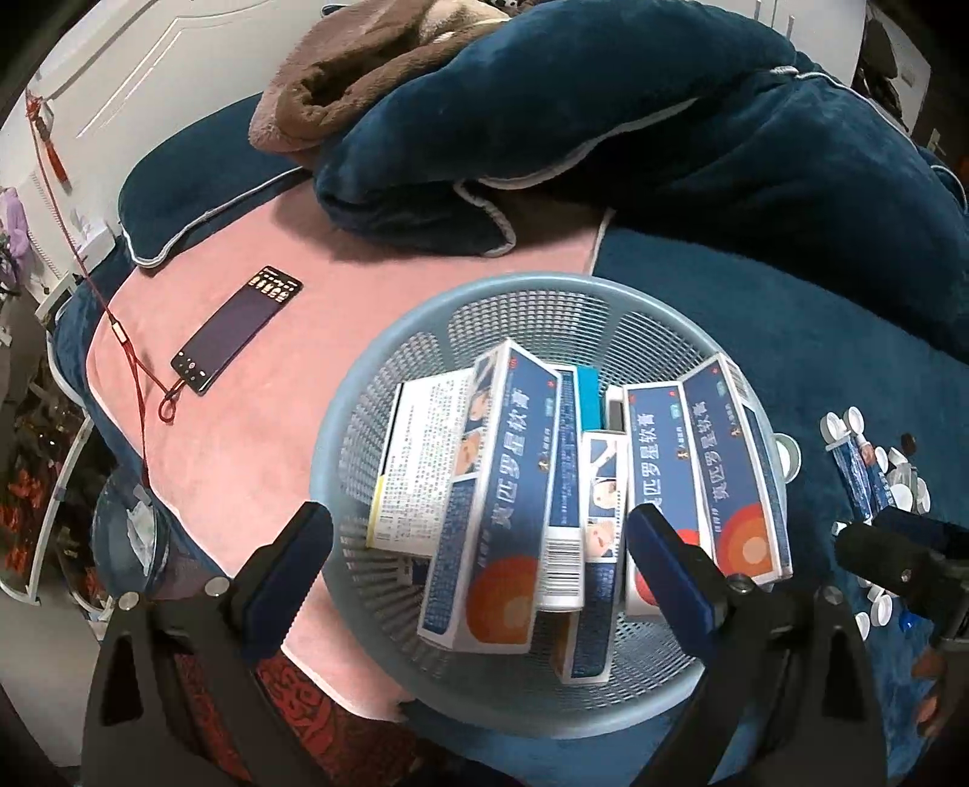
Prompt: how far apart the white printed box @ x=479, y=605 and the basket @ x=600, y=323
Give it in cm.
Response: It comes to 20 centimeters.

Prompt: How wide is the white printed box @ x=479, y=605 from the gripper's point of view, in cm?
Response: Something like 4 centimeters.

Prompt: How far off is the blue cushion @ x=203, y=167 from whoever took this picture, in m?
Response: The blue cushion @ x=203, y=167 sits about 0.38 meters away.

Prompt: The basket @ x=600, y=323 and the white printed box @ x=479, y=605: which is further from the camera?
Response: Looks like the basket.

